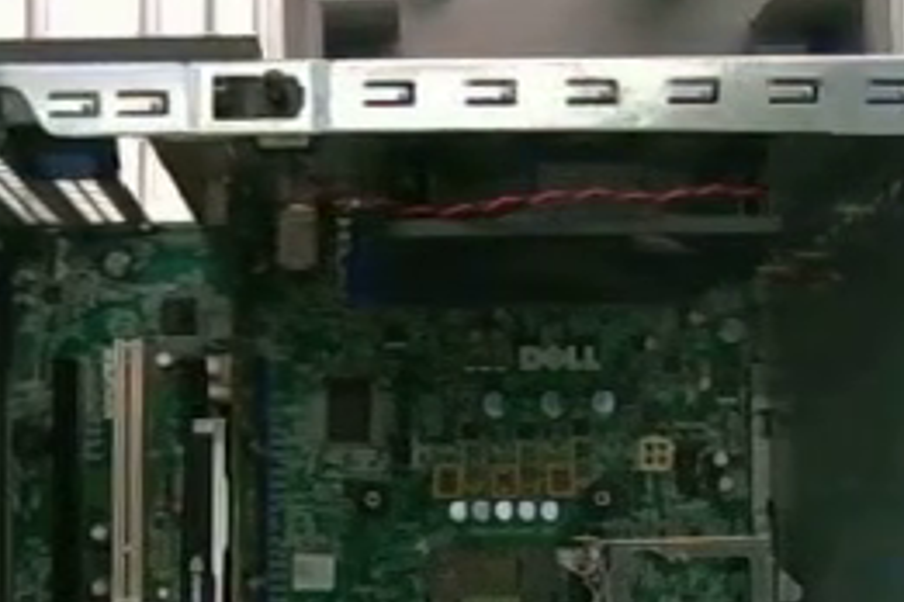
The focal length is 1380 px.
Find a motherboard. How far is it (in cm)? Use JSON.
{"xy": [299, 475], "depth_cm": 45.1}
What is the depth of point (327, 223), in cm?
43.2
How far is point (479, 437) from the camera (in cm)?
45.1
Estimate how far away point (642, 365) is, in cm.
45.2
